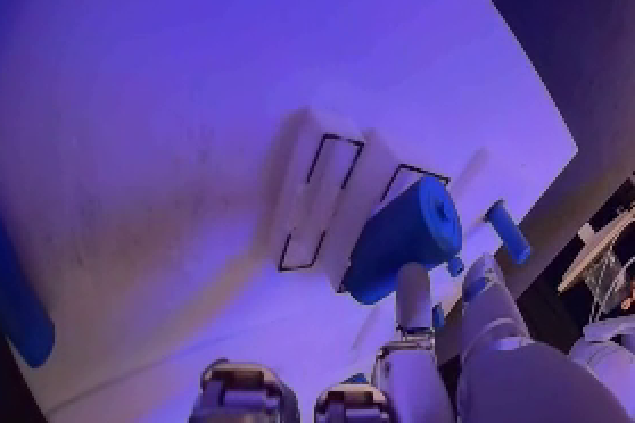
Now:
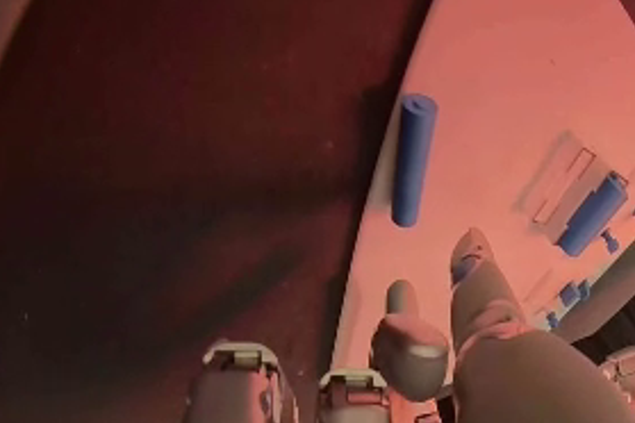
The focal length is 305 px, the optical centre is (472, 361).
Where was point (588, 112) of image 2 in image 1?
[343, 70]
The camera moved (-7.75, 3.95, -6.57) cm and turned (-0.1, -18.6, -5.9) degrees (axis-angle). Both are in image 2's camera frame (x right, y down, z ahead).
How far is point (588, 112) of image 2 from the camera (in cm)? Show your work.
In image 1: (343, 70)
Lens distortion: too large to triangulate
Depth ≈ 15.2 cm
